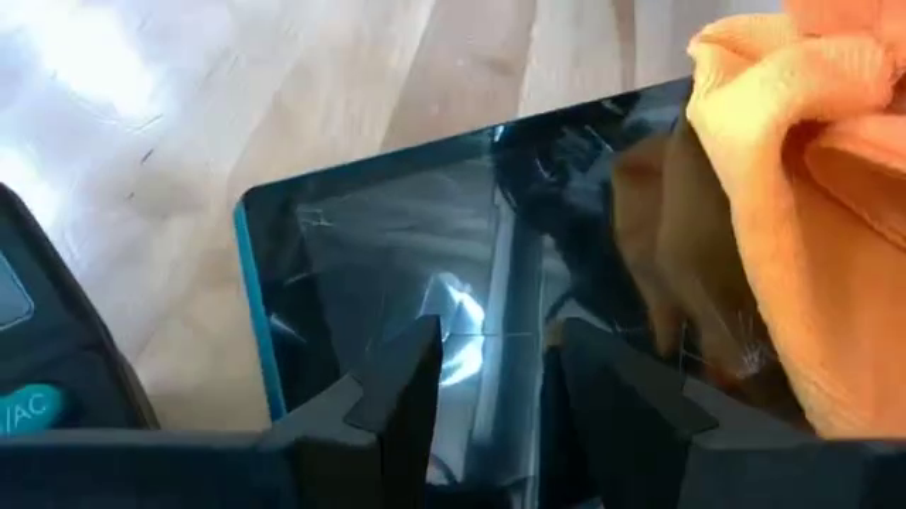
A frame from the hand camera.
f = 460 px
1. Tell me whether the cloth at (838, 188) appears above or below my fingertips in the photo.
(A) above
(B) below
(A)
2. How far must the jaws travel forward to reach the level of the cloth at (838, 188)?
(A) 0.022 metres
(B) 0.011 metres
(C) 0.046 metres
(C)
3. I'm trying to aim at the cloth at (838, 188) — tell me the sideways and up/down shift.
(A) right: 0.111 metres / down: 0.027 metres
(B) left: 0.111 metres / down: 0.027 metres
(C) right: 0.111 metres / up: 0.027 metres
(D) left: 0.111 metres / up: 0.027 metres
(C)
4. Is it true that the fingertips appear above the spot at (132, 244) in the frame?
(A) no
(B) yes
(A)
